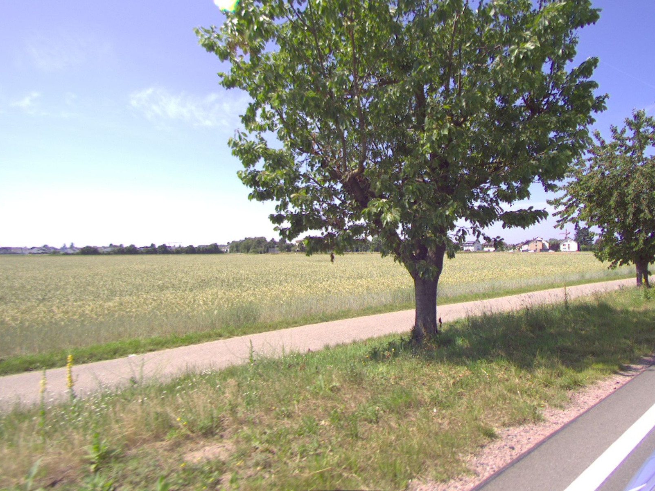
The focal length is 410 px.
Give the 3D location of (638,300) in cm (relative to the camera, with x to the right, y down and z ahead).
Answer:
(885, 149, 1116)

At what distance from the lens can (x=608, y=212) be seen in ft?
59.2

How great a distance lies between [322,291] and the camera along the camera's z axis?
47.7ft

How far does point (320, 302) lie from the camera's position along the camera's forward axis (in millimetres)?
14638

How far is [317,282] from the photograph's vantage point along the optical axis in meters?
17.2

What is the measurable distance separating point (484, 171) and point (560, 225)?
48.1 feet

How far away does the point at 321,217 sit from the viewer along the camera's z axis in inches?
272

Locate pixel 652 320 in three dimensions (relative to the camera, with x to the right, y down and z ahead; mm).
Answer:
(6494, 1440, 7822)

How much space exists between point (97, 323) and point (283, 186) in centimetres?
677

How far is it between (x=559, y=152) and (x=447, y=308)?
11.4 m

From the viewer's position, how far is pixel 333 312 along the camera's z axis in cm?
1409

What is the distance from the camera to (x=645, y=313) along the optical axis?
8652mm

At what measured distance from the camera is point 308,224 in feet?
23.2

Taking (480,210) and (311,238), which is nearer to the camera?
(480,210)

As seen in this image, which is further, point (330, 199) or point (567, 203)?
point (567, 203)

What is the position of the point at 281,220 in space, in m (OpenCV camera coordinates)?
(-0.84, -0.44, 7.48)

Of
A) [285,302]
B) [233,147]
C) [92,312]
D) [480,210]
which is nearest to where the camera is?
[480,210]

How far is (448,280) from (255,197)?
14.3 m

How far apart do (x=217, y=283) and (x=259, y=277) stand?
430 cm

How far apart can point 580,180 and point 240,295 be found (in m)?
14.8

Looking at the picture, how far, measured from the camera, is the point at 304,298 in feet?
46.1

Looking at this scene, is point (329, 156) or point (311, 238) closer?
point (311, 238)

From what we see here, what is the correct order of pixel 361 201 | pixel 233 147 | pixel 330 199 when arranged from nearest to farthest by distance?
pixel 233 147
pixel 330 199
pixel 361 201
